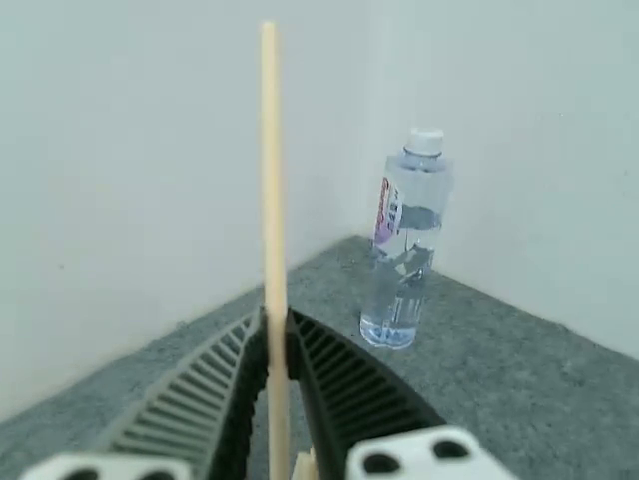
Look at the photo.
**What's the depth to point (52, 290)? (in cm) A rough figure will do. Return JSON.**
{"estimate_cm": 37}

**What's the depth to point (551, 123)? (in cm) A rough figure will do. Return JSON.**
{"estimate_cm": 48}

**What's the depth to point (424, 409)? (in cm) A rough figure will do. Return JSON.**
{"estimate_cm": 9}

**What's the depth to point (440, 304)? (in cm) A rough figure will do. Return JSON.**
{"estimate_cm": 56}

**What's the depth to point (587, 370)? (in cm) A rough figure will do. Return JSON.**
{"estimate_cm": 47}

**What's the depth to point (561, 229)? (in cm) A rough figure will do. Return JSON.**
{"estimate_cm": 51}

